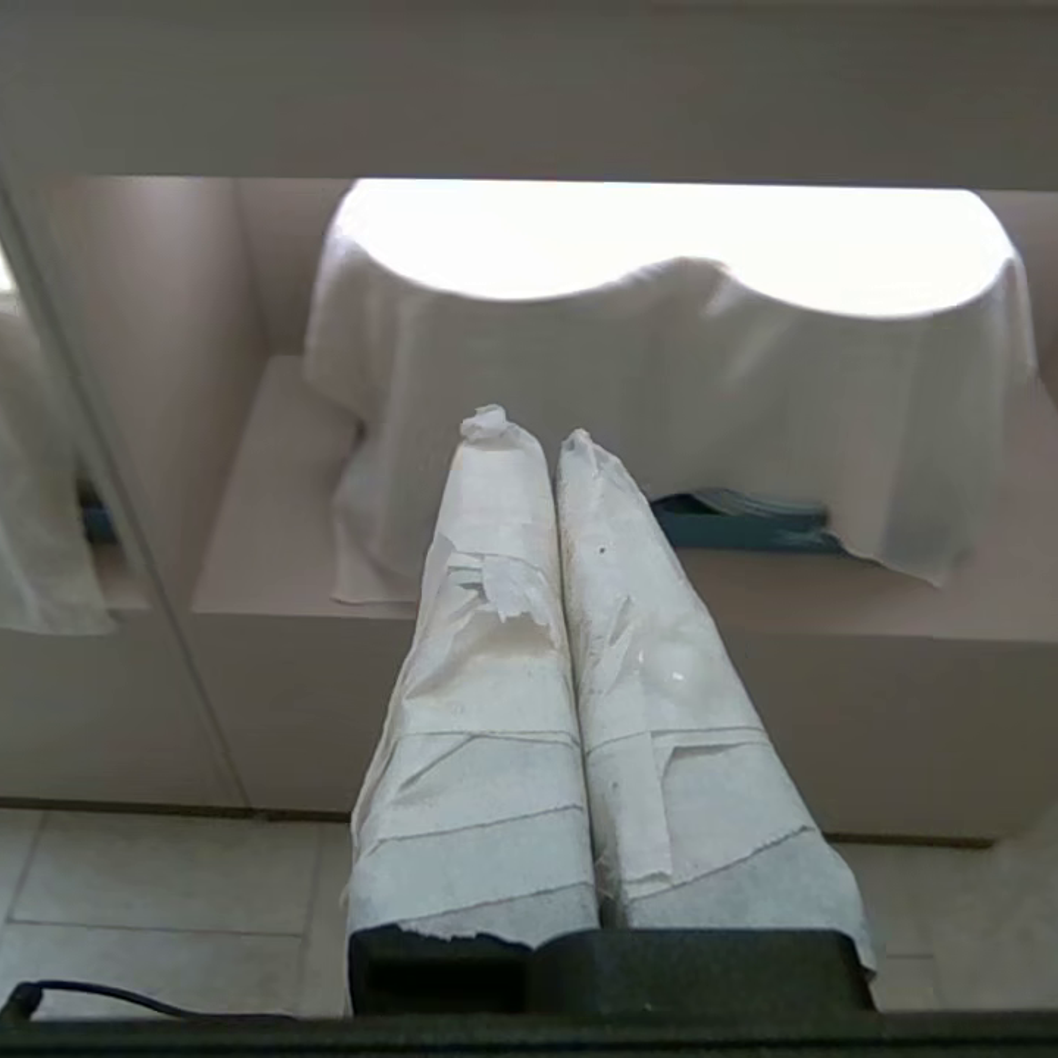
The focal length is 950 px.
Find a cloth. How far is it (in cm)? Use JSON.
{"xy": [773, 332], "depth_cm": 66.6}
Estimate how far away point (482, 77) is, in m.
0.446
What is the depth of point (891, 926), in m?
1.008
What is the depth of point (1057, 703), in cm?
83.9
